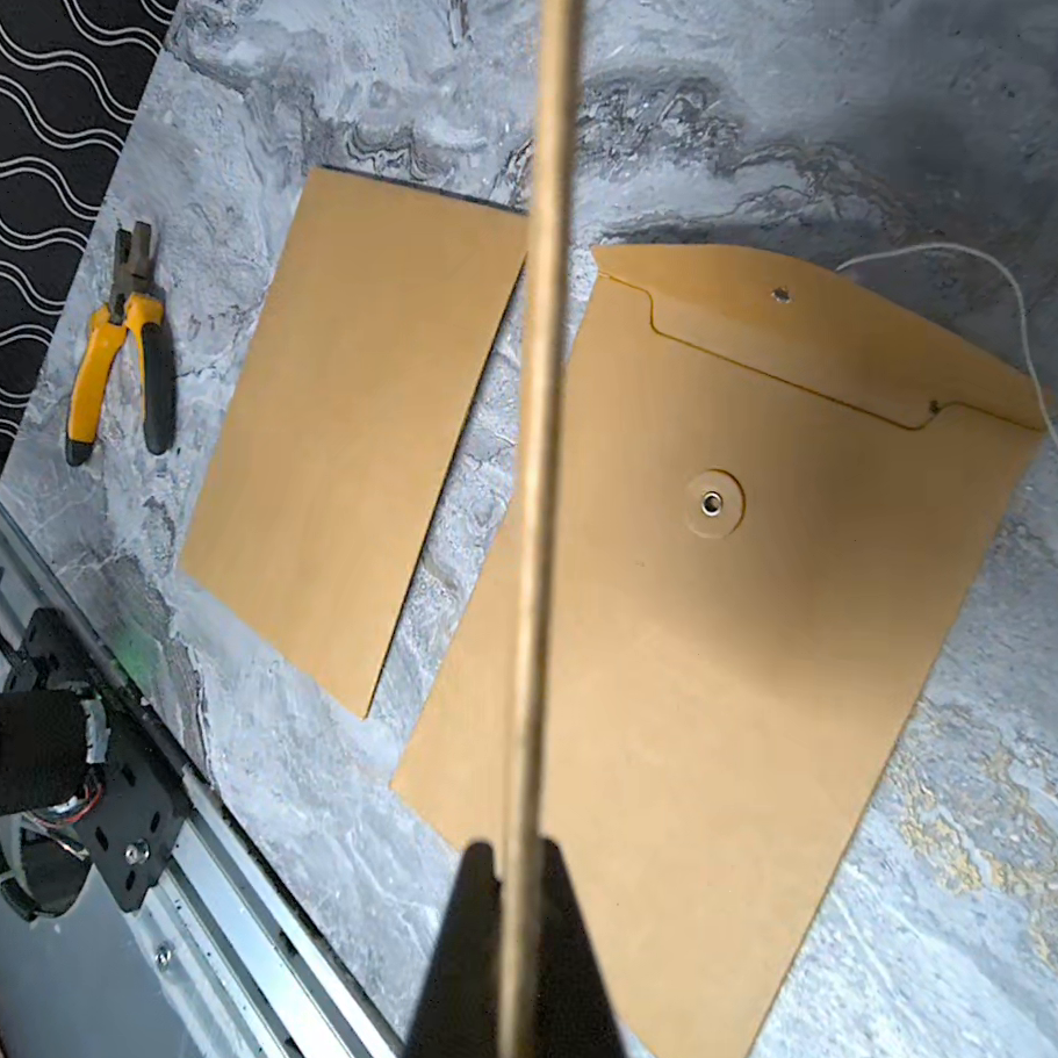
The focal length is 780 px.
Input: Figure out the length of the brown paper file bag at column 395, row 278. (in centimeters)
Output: about 23.7 cm
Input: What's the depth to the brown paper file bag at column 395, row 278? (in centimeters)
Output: about 40.7 cm
